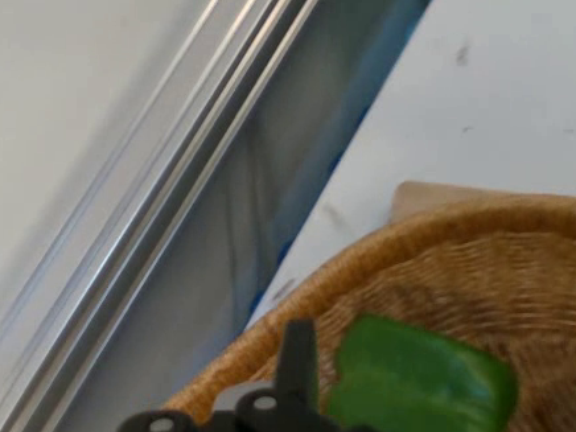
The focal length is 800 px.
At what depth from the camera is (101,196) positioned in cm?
58.7

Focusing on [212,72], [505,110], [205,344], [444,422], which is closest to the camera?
[444,422]

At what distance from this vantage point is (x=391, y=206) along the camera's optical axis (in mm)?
472

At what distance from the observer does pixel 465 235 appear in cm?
36.2

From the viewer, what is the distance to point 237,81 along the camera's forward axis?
0.600m

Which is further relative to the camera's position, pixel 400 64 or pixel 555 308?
pixel 400 64

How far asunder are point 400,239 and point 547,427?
114 millimetres

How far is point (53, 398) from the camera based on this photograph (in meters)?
0.555

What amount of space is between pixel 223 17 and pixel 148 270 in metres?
0.201

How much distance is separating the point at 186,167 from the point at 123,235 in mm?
68

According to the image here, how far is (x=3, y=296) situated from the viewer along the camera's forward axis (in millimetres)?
584

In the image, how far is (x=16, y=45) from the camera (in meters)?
0.534

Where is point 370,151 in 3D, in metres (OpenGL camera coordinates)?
(0.051, 0.040, -0.489)

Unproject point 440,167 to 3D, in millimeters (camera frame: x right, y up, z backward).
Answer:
(90, 29, -468)

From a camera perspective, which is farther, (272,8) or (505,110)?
(272,8)

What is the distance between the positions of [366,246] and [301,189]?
50.4cm

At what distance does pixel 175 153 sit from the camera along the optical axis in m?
0.578

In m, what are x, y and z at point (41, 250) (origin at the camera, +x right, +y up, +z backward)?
(-0.176, -0.024, -0.589)

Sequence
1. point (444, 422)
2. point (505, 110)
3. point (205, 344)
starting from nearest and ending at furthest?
point (444, 422), point (505, 110), point (205, 344)

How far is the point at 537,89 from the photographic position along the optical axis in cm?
46.4

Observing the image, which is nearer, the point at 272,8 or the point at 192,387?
the point at 192,387

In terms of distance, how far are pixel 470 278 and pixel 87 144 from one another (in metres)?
0.339

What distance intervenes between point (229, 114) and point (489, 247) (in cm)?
29.1
